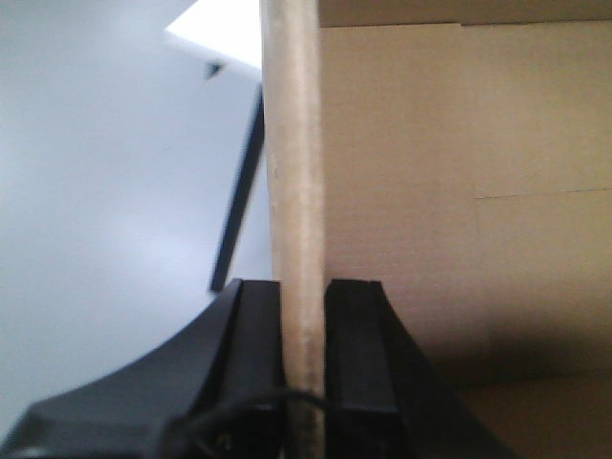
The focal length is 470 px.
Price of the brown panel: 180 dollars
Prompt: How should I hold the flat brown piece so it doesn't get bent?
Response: Support it with both hands.

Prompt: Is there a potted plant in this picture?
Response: No, there is no potted plant in view.

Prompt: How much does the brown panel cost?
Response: The brown panel costs 180 dollars.

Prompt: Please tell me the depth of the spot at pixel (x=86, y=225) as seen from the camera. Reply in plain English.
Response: Its depth is about 1295 millimeters.

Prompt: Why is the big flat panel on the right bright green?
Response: It's actually brown.

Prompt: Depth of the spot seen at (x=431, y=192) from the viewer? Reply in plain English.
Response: It's 324 millimeters away.

